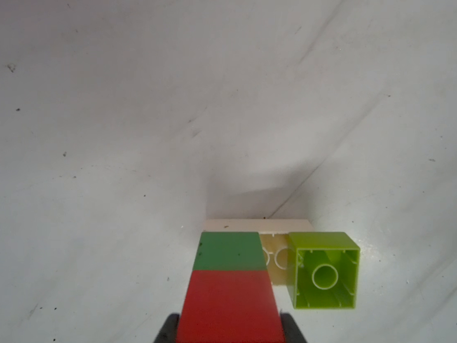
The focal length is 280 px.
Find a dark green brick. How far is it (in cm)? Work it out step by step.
Pixel: (225, 250)
Endpoints: (197, 250), (263, 251)
Size in the image = √((263 - 197)² + (251 - 250)²) = 66 px
Real size ≈ 3.0 cm
Distance from the camera = focal length · real size / size in the image = 280 · 3.0 / 66 = 12.7 cm
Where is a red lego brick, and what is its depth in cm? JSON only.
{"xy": [231, 337], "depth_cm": 7.9}
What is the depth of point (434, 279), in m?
0.179
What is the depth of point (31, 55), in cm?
15.2
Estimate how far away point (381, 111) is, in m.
0.157
